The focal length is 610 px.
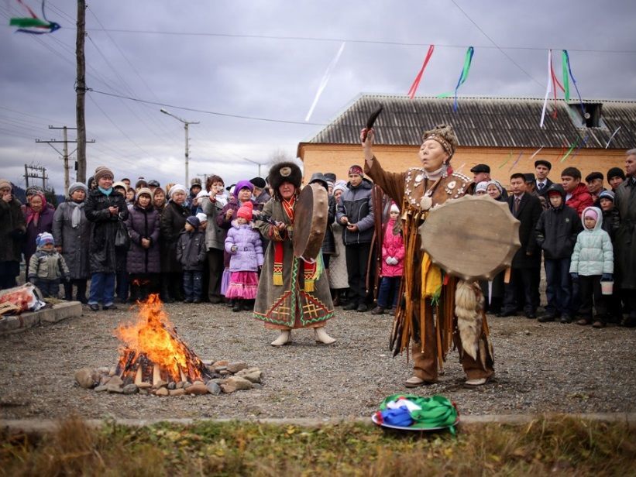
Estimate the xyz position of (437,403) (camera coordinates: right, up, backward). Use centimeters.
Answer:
(74, -102, -379)

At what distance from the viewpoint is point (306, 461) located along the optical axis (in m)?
3.32

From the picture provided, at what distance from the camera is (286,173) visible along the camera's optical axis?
6989mm

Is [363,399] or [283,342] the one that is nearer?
[363,399]

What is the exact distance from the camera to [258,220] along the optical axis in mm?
7076

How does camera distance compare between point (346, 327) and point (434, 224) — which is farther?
point (346, 327)

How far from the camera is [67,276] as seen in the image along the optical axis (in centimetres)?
998

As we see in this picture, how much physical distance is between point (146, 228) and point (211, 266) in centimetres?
128

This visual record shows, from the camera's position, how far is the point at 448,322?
4.91 metres

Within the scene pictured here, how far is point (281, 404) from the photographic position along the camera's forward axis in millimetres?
4563

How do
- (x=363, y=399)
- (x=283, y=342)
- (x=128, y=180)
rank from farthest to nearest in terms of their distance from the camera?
1. (x=128, y=180)
2. (x=283, y=342)
3. (x=363, y=399)

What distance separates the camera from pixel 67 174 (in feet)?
152

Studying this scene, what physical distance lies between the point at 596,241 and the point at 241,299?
216 inches

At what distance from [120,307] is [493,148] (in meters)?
21.1

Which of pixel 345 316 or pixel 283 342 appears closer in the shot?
pixel 283 342

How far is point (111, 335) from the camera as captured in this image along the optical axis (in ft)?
24.9

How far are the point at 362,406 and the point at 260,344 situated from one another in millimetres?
2803

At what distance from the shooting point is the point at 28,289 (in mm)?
8380

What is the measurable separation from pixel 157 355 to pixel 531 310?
629 cm

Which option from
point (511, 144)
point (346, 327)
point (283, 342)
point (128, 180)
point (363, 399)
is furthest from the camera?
point (511, 144)

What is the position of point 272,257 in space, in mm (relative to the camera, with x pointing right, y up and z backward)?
(-524, -218, -7033)

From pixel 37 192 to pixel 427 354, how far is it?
8548 millimetres

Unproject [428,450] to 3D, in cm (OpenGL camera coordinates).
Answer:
(63, -122, -354)
